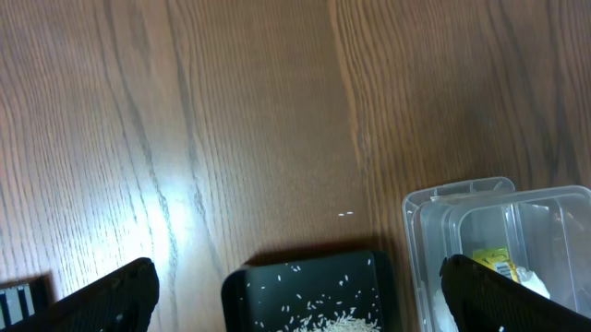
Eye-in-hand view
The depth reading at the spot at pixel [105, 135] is 35.3 centimetres.
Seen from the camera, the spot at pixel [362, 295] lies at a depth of 36.2 centimetres.
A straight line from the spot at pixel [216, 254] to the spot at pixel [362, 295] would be 18.3 centimetres long.
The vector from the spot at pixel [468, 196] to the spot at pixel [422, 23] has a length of 22.1 centimetres.
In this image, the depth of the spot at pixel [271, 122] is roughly 36.2 centimetres.
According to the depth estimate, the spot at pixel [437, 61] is 37.3 centimetres from the camera.
